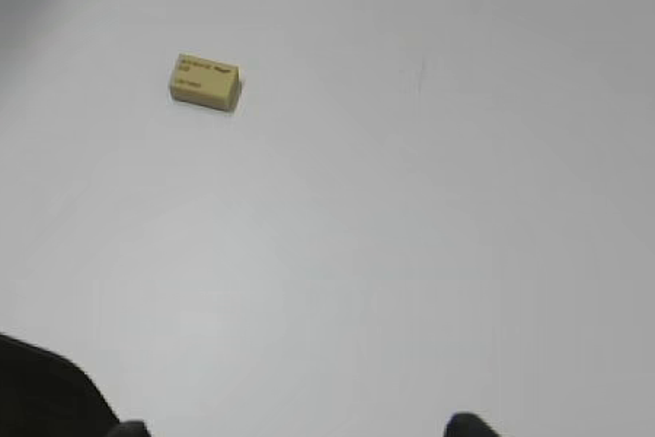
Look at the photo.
How long does the eraser at column 200, row 80 measure from end to end?
(1) 3 cm (2) 2 cm
Answer:
1
width of the eraser at column 200, row 80?
(1) 2 cm (2) 1 cm
Answer:
1
